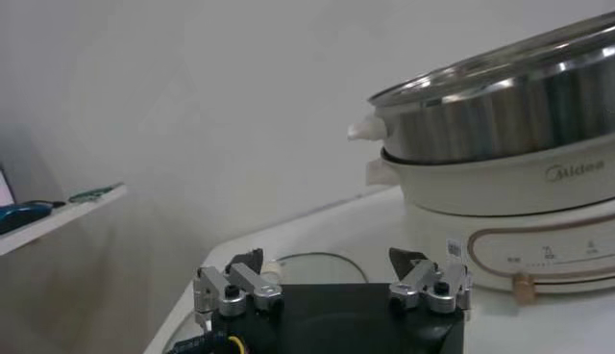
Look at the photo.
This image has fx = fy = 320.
A string stretched from the surface at x=33, y=227 to the surface at x=483, y=112 would measure 59.2 cm.
Comparing how far the surface at x=483, y=112 and the surface at x=144, y=243 are from the camera, the farther is the surface at x=144, y=243.
Of the surface at x=121, y=108 and the surface at x=33, y=227, the one farther from the camera is the surface at x=121, y=108.
The camera's distance to the surface at x=390, y=195 comes out to 67.2 cm.
